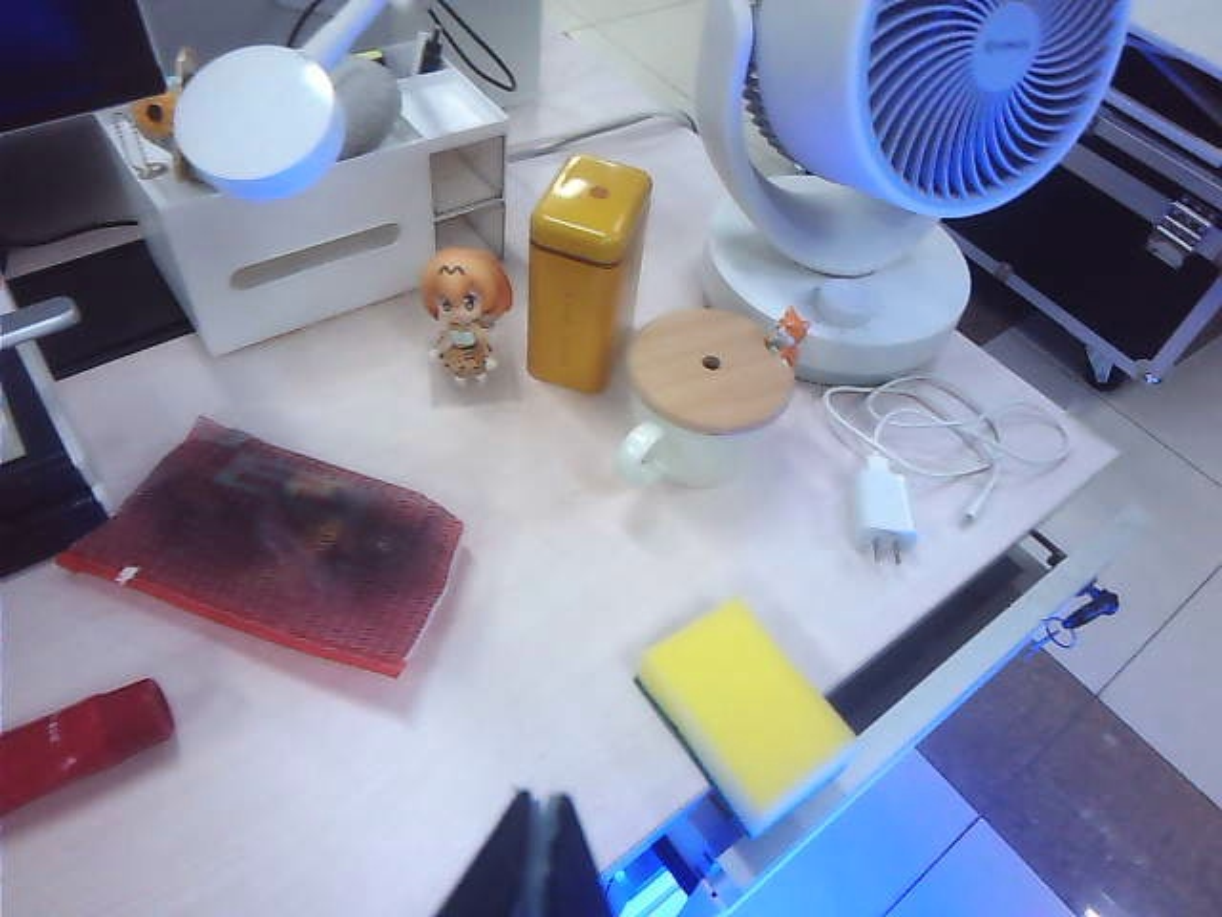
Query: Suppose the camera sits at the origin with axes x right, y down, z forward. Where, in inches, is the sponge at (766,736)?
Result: (2.8, 5.5, 17.4)
